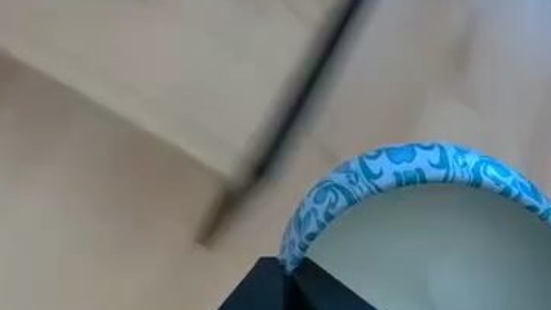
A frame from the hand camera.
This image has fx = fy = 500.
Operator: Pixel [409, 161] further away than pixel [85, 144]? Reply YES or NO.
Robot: NO
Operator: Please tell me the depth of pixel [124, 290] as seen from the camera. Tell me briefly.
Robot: The depth is 31.9 centimetres.
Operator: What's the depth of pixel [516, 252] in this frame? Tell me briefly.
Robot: Around 11.6 centimetres.
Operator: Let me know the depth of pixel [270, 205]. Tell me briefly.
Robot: 36.7 centimetres, roughly.
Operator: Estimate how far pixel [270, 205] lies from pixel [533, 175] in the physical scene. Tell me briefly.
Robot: About 23.4 centimetres apart.
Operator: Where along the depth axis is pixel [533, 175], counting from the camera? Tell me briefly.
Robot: I'd estimate 44.1 centimetres.
